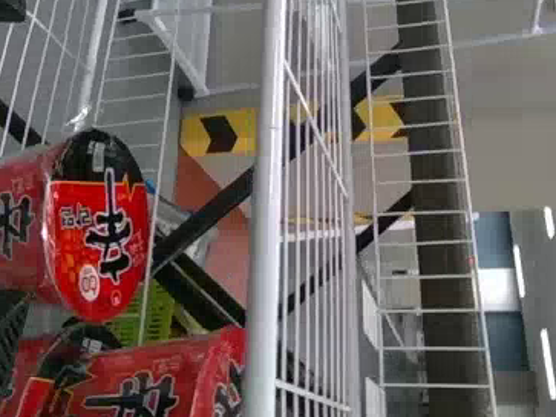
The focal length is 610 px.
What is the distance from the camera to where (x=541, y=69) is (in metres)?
1.623

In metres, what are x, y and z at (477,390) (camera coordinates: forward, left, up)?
(0.414, -0.131, -0.119)

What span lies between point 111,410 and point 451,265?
0.867 feet

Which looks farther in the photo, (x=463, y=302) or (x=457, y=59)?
(x=457, y=59)

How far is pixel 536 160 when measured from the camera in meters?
1.844

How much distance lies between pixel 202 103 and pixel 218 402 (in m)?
1.523

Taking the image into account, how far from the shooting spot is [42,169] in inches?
15.17

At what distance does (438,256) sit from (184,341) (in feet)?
0.692

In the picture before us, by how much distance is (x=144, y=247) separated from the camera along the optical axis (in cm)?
48.9

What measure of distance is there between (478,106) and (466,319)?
1.308 metres

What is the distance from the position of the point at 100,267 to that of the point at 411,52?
0.327 meters

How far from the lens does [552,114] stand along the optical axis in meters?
1.596

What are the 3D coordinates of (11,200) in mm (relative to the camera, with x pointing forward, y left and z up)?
(388, 174, 6)

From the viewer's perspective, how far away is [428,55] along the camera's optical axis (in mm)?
536

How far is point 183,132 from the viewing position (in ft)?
5.843

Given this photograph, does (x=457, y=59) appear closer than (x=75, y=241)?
No

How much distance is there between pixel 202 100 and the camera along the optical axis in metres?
1.808

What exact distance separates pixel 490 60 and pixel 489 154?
0.294m

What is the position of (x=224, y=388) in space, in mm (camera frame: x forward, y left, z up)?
(367, 32, -106)

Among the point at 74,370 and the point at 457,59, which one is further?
the point at 457,59

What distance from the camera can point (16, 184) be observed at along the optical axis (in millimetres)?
391
